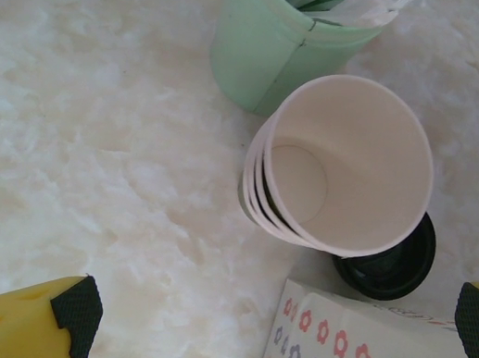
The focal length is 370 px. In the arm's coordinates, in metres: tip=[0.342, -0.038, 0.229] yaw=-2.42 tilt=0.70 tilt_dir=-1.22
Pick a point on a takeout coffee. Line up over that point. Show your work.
Takeout coffee: pixel (393, 265)
Where the gripper would land: (199, 255)
Offset right in the image ≈ 0.161 m
Offset up in the image ≈ -0.010 m
Image right, in the arm's axes = (cos(yaw), sin(yaw)) = (cos(-2.42), sin(-2.42)) = (-0.751, -0.661)
Image up, in the arm's axes = (-sin(yaw), cos(yaw)) = (0.661, -0.751)
Move = offset right * image right + offset up * image up = 0.161 * (-0.751, -0.661) + (-0.010) * (0.661, -0.751) = (-0.128, -0.099) m
New position = tip + move = (0.342, -0.038) + (-0.128, -0.099) = (0.214, -0.137) m
Length of the move = sqrt((-0.128)^2 + (-0.099)^2) = 0.162 m
Already lined up (within 0.02 m)? 0.162 >= 0.02, so no
